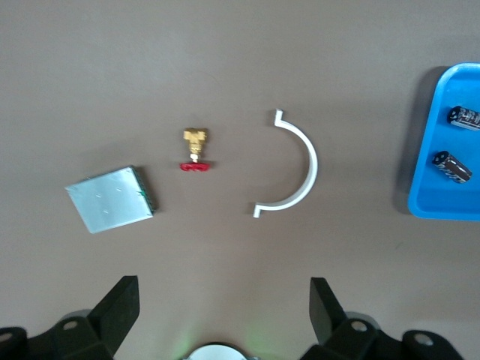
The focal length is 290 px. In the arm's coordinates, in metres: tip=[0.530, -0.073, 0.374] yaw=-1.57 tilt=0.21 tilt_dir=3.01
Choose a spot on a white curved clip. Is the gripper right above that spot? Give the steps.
White curved clip: at (297, 196)
Where the gripper would land: (242, 155)
Error right in the image ≈ 0.100 m
Error up in the image ≈ -0.073 m
Image right, in the arm's axes = (cos(yaw), sin(yaw)) = (cos(-1.57), sin(-1.57)) = (0.001, -1.000)
Image up, in the arm's axes = (-sin(yaw), cos(yaw)) = (1.000, 0.001)
Move = error right × image right + error up × image up = 0.100 × (0.001, -1.000) + (-0.073) × (1.000, 0.001) = (-0.073, -0.100) m
Goal = tip + move = (0.530, -0.073) + (-0.073, -0.100) = (0.457, -0.173) m
Distance to move = √((-0.073)² + (-0.100)²) = 0.124 m
Lined up (within 0.02 m)? 0.124 ≥ 0.02, so no
